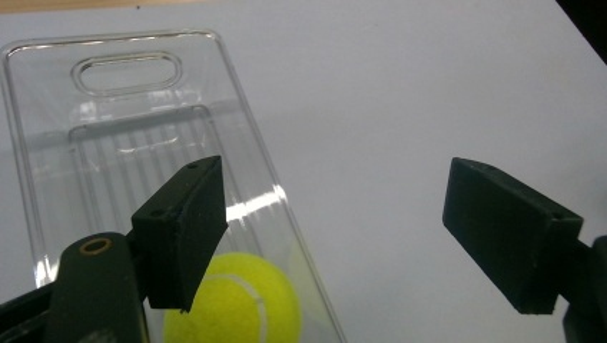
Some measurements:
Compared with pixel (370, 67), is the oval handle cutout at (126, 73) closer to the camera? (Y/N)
Y
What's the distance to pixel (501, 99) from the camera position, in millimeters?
Roughly 356 millimeters from the viewpoint.
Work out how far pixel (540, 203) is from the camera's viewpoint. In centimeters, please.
Approximately 7.1 centimeters.
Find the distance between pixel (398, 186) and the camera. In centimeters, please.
It's 26.8 centimeters away.
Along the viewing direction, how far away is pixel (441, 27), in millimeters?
About 370 millimeters from the camera.
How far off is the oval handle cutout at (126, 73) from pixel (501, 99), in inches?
Estimated: 15.1 inches.
